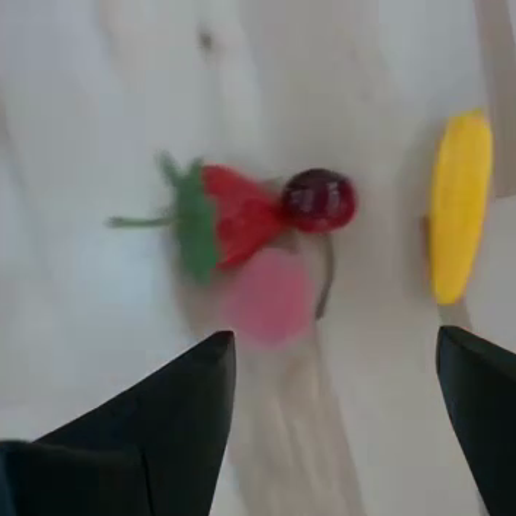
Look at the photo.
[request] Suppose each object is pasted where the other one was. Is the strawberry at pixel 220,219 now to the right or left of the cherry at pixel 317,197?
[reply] right
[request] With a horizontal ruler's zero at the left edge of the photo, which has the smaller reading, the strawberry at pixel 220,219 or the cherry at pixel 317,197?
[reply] the strawberry
